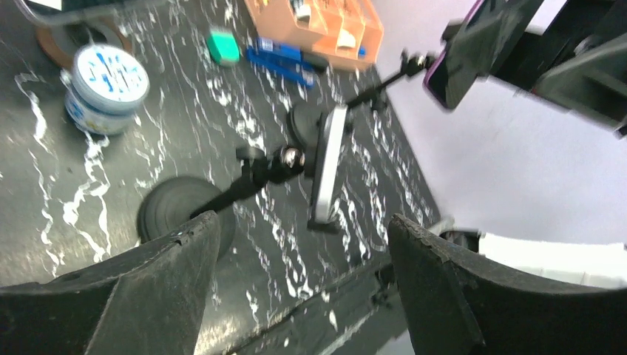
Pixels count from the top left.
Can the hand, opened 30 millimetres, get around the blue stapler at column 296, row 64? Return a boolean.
false

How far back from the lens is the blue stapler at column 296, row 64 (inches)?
23.0 inches

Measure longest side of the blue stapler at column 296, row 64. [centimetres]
13.0 centimetres

